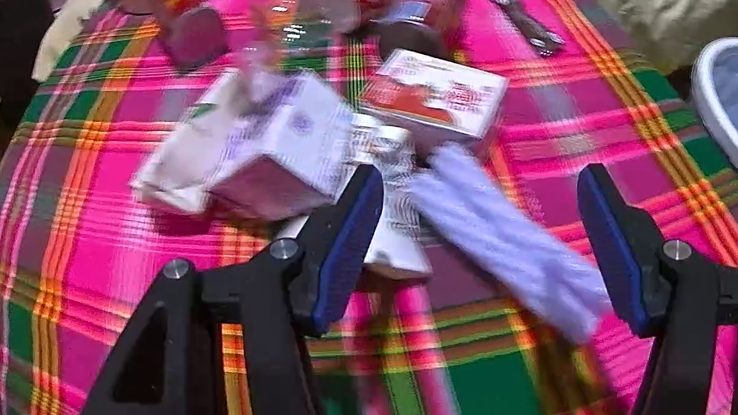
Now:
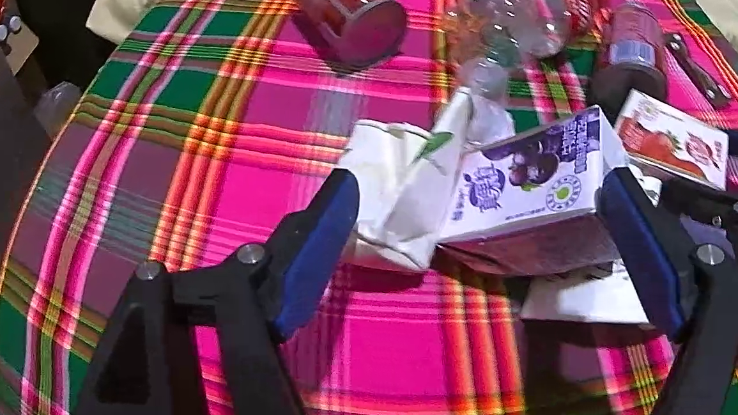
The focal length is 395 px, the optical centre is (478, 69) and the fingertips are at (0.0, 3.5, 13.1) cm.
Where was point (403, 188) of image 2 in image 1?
[169, 148]
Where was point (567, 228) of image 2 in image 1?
[263, 170]
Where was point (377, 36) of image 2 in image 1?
[202, 40]
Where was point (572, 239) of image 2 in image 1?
[275, 181]
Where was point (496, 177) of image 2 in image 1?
[238, 135]
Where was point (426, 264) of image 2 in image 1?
[199, 207]
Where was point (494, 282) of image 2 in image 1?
[260, 226]
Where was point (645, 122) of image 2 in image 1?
[404, 77]
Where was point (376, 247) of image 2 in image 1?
[156, 192]
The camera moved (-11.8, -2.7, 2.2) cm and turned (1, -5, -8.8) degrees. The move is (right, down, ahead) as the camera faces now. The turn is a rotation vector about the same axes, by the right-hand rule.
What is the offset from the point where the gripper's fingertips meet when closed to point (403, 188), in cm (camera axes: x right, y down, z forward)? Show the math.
In image 1: (169, 148)
Lens distortion: too large to triangulate
Depth by eye ~ 13.9 cm
Right of the camera ~ -2.8 cm
Down from the camera ~ 4.4 cm
From the fingertips = (right, down, depth) - fingertips = (-2.8, 4.4, 13.9) - (0.0, 3.5, 13.1) = (-2.8, 0.9, 0.8) cm
Would closing now pinch that exact spot? maybe
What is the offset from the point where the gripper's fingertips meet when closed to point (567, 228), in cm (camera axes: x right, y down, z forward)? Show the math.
In image 1: (263, 170)
Lens distortion: too large to triangulate
Depth by eye ~ 12.7 cm
Right of the camera ~ 3.1 cm
Down from the camera ~ 5.5 cm
From the fingertips = (right, down, depth) - fingertips = (3.1, 5.5, 12.7) - (0.0, 3.5, 13.1) = (3.1, 2.0, -0.4) cm
Would closing now pinch that exact spot? no
